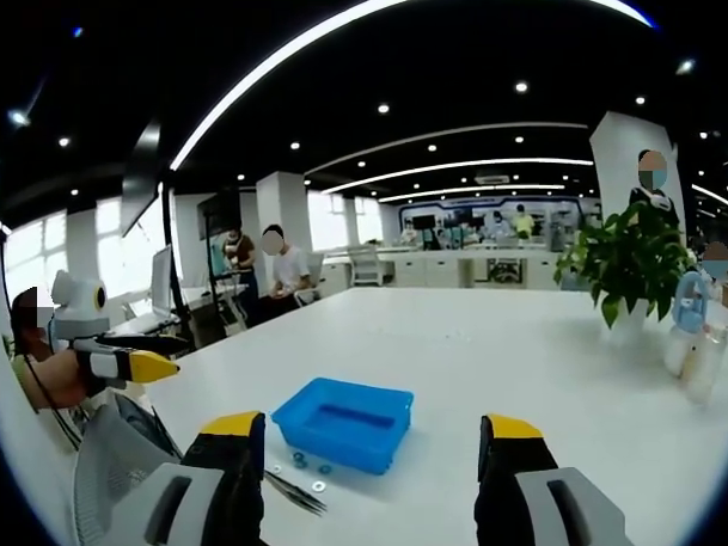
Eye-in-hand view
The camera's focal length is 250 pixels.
From the lens, the point at x=399, y=292 is about 1.20 metres away.
Looking through the camera, the point at x=570, y=167 is about 3.61 metres away.
In this image, the depth of the point at x=561, y=388 is roughly 0.30 metres.
The point at x=197, y=143 and the point at x=318, y=225 differ in depth, and the closer of them is the point at x=197, y=143.
The distance from the camera to the point at x=201, y=219 is 1.77 metres.
As the crow flies, the point at x=201, y=219 to the point at x=399, y=292 is 1.73 metres.
From the viewpoint of this photo, the point at x=558, y=158 is 3.24 metres away.
